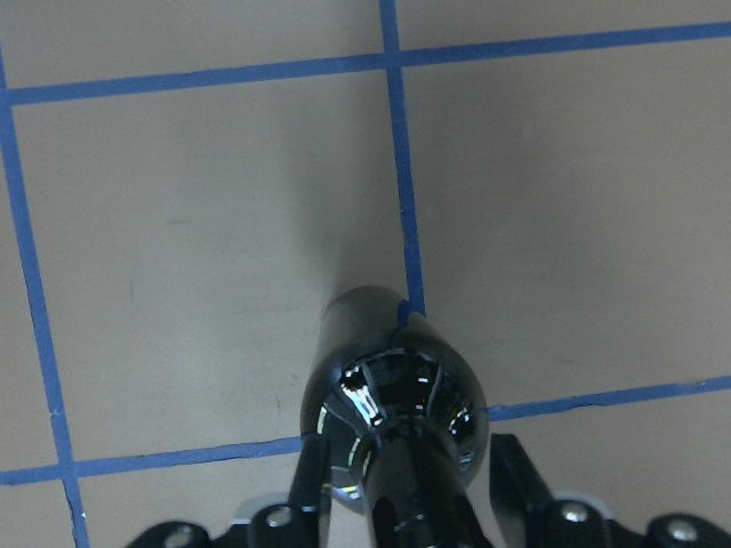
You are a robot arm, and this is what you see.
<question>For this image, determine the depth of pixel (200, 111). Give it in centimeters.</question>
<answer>about 32.5cm</answer>
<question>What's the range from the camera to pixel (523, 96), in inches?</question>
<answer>about 13.3in</answer>
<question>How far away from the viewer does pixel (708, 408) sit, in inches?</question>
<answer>about 14.7in</answer>
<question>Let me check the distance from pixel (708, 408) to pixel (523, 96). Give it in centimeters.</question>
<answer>about 25.4cm</answer>
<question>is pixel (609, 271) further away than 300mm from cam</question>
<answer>yes</answer>
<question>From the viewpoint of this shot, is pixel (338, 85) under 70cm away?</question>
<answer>yes</answer>
